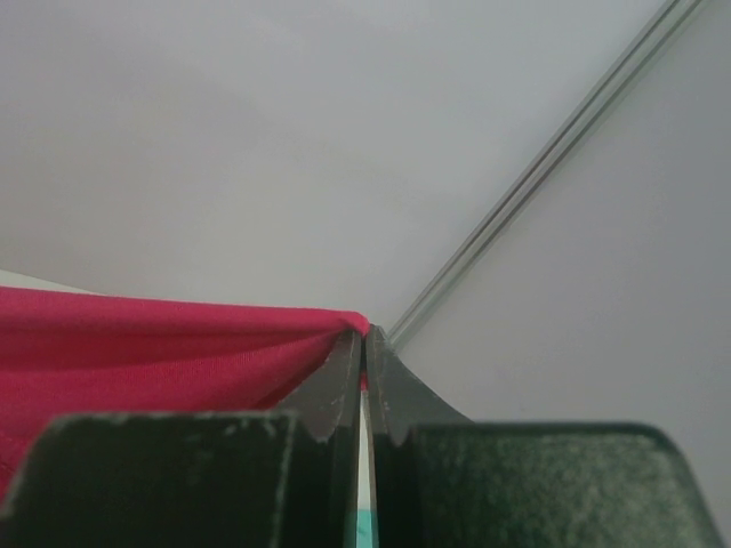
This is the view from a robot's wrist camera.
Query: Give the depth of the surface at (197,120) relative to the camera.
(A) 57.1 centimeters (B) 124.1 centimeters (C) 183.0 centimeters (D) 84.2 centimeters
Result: A
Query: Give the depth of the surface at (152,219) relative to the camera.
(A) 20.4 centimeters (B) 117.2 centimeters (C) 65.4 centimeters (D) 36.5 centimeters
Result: C
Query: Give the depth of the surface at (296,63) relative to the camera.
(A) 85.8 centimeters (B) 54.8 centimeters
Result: B
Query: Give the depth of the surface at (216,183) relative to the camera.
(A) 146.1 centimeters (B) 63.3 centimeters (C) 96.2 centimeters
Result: B
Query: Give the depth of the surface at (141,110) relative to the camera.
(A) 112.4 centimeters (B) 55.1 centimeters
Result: B
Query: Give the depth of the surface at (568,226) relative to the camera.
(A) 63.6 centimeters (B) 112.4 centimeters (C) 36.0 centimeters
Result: A
